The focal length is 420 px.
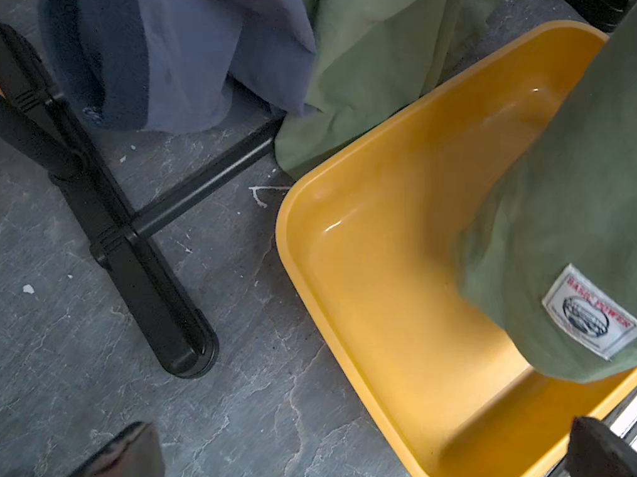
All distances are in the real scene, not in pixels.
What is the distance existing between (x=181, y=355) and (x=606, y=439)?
0.296 metres

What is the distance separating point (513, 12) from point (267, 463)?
0.495 m

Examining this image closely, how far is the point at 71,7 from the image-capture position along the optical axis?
0.131 meters

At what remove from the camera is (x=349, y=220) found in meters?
0.383

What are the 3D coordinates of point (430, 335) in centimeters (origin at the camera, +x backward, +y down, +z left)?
(-35.2, 7.5, -9.6)

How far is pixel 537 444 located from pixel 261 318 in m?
0.225

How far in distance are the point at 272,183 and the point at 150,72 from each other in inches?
10.15

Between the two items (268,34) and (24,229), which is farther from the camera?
(24,229)

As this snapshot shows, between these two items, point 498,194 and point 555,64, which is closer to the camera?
point 498,194

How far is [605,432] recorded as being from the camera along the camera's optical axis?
80 mm

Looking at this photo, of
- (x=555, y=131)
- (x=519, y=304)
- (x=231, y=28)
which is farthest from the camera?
(x=519, y=304)

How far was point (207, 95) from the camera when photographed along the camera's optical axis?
207 mm

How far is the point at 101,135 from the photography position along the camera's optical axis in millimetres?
432

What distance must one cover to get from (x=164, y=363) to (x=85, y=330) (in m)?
0.094

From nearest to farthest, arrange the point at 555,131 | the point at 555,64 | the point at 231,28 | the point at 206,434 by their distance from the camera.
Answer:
the point at 555,131, the point at 231,28, the point at 206,434, the point at 555,64

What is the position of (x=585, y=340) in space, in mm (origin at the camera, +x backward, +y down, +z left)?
(-206, 49, -137)

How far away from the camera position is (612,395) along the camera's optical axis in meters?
0.264

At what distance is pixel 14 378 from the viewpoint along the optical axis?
1.220 ft

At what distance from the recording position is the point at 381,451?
33.5 centimetres

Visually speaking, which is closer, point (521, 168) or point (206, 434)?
point (521, 168)

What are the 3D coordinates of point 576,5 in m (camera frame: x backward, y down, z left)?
(-0.446, -0.254, -0.301)

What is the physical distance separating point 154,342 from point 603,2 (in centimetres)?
54.9

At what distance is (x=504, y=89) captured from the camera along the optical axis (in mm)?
394
